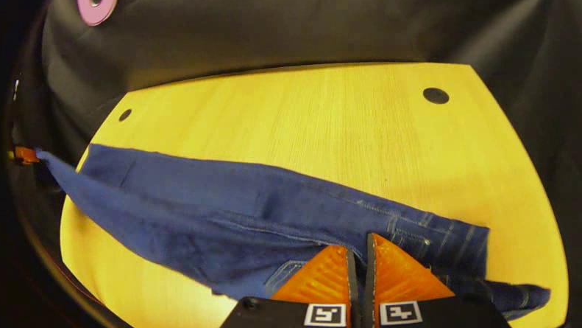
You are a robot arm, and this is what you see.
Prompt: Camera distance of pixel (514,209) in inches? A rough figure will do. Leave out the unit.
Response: 9

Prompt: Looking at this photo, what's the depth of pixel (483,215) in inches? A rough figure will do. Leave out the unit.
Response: 9

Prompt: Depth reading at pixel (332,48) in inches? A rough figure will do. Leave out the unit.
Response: 19

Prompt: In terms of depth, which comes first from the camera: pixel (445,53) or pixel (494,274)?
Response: pixel (494,274)

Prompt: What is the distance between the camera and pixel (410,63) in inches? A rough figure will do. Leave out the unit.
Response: 19

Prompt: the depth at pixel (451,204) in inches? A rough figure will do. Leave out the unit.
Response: 10

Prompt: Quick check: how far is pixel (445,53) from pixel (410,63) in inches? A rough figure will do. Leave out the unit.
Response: 4

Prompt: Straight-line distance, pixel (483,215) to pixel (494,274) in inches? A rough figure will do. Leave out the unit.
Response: 4

